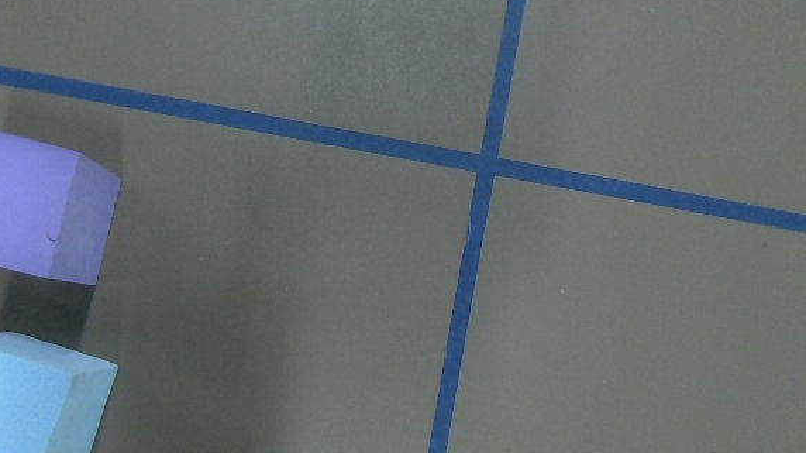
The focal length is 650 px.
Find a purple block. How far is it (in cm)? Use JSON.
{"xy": [19, 203], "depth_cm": 29.8}
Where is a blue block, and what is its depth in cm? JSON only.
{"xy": [14, 408], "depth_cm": 29.2}
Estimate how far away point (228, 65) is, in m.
0.36
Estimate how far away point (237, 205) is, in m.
0.36
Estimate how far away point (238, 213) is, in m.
0.36
